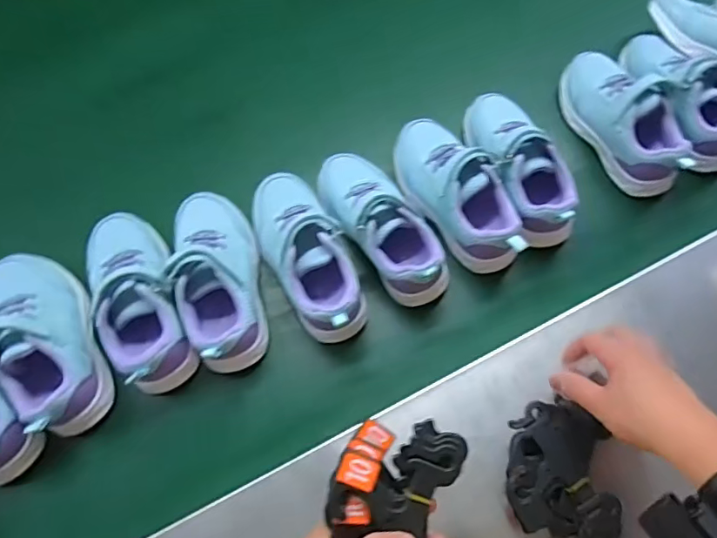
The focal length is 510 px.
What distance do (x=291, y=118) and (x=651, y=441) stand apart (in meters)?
0.860

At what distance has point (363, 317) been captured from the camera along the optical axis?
1.702 feet

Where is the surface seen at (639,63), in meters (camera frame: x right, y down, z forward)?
(0.342, -0.250, 0.605)

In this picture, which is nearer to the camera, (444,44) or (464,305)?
(464,305)

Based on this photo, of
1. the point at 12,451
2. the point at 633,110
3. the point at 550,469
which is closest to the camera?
the point at 550,469

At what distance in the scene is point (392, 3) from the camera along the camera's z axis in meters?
0.974

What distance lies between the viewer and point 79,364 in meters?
0.482

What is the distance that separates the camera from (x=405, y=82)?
3.354 ft

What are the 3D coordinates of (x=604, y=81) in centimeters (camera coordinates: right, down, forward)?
(28.4, -21.6, 57.5)

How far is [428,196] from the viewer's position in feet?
1.766

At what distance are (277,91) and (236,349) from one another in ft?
2.173

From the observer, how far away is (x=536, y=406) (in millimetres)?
431

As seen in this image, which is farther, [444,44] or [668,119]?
[444,44]

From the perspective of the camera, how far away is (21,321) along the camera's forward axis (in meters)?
0.465

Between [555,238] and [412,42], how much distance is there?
0.619 meters

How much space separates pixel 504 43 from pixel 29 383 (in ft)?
3.035

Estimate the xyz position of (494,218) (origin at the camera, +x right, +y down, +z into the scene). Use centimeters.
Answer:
(14.1, -5.2, 52.0)

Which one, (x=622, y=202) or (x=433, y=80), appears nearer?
(x=622, y=202)

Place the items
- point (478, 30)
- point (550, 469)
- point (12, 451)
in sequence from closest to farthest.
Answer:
point (550, 469)
point (12, 451)
point (478, 30)

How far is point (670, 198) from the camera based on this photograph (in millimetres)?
577

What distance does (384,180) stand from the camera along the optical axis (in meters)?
0.546

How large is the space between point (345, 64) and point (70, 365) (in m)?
0.760

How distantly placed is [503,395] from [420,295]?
0.432ft
